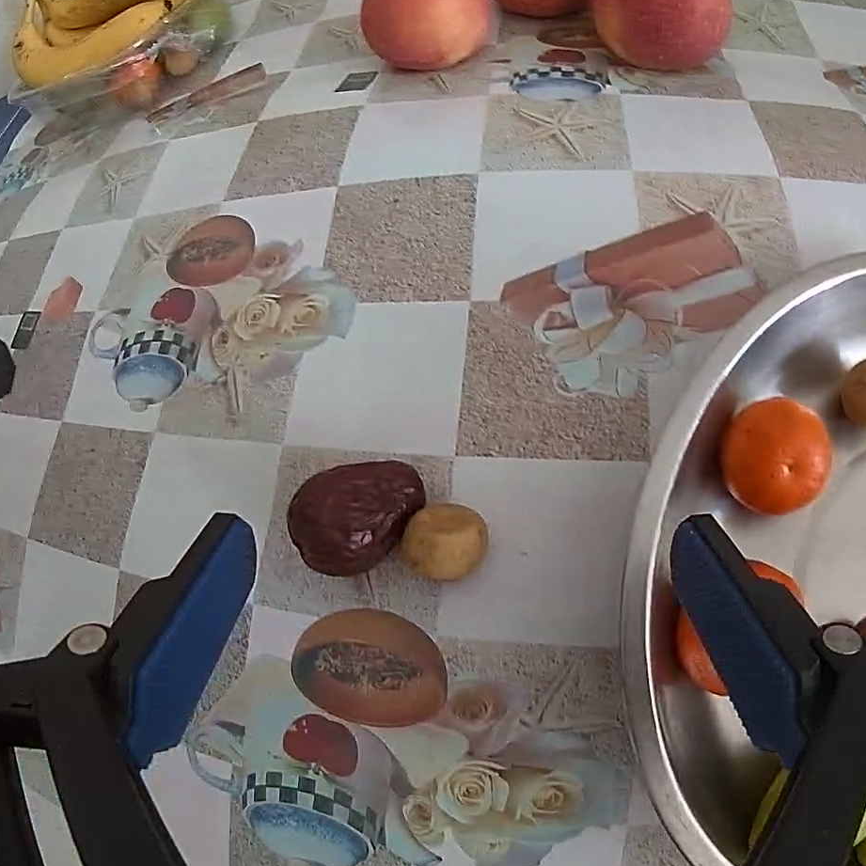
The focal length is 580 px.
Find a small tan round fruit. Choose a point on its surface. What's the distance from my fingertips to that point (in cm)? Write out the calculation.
Where the fingertips would meet: at (464, 523), depth ≈ 12.9 cm
Small tan round fruit: at (446, 542), depth ≈ 16.1 cm
Forward = object depth − fingertip depth = 16.1 − 12.9 = 3.2 cm
Right of the fingertips ≈ -0.5 cm
Down from the fingertips ≈ 1.5 cm
Distance = √(forward² + right² + down²) = √(3.2² + (-0.5)² + 1.5²) = 3.6 cm
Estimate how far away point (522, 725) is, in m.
0.150
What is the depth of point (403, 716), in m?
0.156
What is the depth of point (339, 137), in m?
0.269
